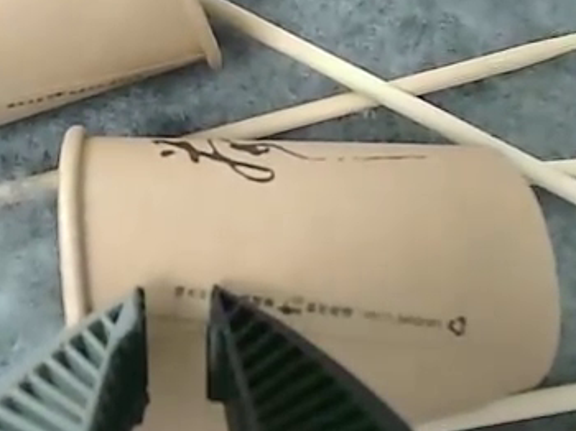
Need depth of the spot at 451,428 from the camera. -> about 6.9 in
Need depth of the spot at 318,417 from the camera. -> about 3.7 in
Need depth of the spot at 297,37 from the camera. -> about 7.5 in
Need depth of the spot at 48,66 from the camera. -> about 6.1 in
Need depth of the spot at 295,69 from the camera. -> about 7.5 in
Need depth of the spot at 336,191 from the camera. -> about 5.7 in
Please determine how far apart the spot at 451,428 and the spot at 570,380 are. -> about 1.2 in
